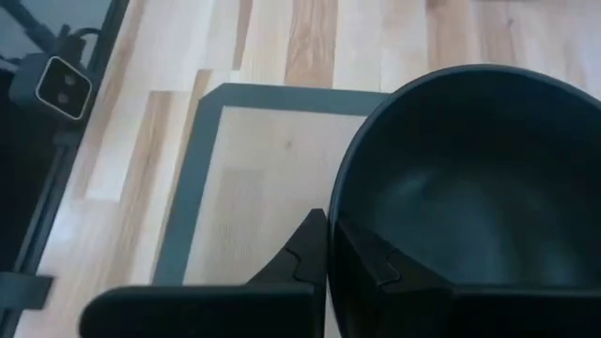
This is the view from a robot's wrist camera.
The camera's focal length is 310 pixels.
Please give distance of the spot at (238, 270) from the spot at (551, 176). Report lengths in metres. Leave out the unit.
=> 0.204
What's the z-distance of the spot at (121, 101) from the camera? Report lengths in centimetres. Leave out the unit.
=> 29.4
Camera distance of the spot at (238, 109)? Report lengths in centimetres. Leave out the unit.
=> 28.1
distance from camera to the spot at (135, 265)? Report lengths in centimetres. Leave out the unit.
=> 24.2
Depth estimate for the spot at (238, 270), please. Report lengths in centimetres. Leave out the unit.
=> 23.5
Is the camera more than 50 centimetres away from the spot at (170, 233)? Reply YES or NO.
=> NO
